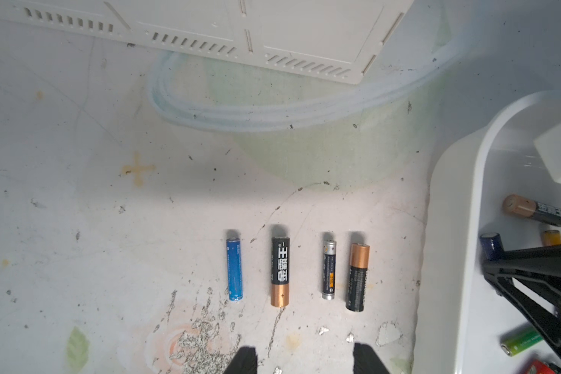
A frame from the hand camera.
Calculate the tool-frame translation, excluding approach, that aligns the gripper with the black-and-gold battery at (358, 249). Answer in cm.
4.2 centimeters to the right / 3.0 centimeters down.

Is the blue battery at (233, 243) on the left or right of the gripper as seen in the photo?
Left.

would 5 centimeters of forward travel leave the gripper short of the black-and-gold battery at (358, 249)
Yes.

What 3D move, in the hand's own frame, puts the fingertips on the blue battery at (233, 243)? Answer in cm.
5.4 centimeters to the left / 2.3 centimeters down / 9.5 centimeters forward.

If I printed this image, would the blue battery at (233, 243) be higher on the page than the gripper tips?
Yes.

